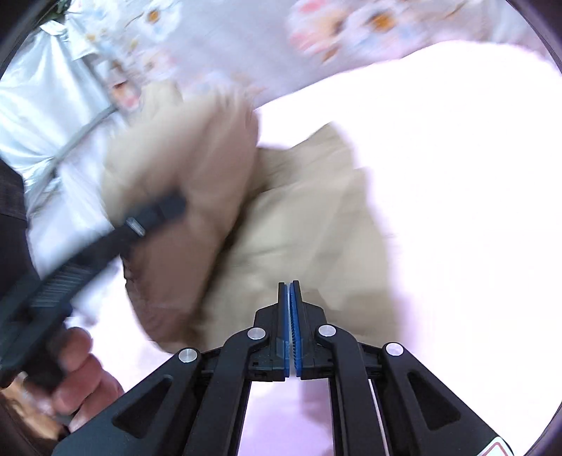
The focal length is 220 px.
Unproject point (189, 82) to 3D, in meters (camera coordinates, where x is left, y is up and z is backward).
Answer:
(0.328, 0.540, -0.570)

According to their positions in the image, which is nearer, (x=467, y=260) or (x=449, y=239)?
(x=467, y=260)

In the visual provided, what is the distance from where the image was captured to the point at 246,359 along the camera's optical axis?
0.065 metres

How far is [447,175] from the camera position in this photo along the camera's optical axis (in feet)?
0.652

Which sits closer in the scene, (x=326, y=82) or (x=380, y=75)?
(x=380, y=75)

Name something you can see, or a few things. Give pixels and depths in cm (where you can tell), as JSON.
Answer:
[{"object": "jacket", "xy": [281, 218]}, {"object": "bedsheet", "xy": [457, 158], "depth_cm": 20.0}]

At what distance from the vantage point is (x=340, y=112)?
0.401m

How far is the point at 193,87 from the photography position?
0.590m

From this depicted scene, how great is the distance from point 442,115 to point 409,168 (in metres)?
0.154

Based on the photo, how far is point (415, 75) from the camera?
333 millimetres

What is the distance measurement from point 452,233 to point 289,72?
0.636 metres

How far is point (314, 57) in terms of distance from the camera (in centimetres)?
46.9

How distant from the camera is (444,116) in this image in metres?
0.243

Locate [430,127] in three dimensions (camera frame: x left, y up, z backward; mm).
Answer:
(-231, 169, -249)

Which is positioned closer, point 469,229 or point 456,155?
point 469,229

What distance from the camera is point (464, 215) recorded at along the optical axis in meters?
0.165

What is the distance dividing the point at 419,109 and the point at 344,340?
0.401 meters

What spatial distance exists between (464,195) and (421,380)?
22.1 centimetres
